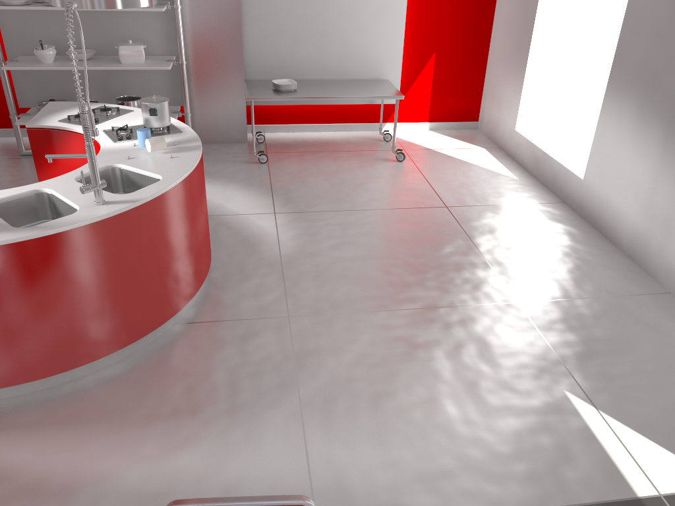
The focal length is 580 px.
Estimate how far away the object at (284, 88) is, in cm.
585.2
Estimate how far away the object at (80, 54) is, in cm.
563.2
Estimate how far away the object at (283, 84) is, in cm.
583.7
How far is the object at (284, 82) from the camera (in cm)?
582.7
